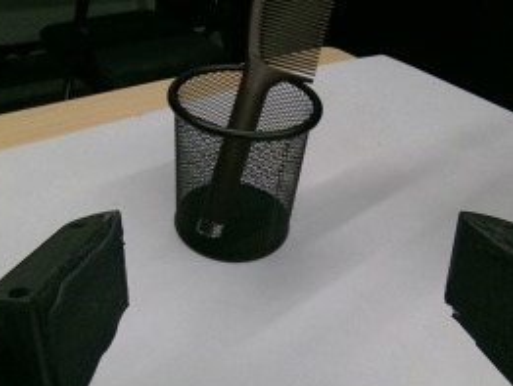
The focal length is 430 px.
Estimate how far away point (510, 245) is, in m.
0.086
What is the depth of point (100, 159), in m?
0.353
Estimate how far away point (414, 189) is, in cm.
37.3
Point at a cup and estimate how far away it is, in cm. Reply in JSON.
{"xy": [241, 167], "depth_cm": 23.6}
